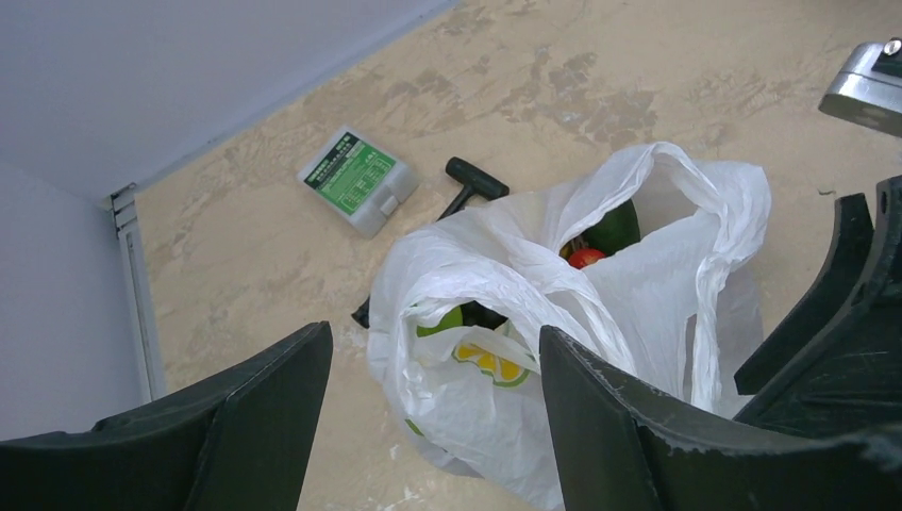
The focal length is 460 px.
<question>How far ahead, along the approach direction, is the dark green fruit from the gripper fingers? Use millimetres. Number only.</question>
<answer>197</answer>
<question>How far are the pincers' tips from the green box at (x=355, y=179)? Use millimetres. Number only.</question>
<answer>368</answer>
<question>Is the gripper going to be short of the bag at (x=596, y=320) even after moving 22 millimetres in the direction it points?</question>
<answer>Yes.</answer>
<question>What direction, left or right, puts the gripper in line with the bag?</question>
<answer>right</answer>
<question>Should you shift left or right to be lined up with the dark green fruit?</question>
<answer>right</answer>
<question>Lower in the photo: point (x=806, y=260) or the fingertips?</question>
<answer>The fingertips.</answer>
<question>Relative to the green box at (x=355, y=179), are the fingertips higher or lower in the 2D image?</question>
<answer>Lower.</answer>
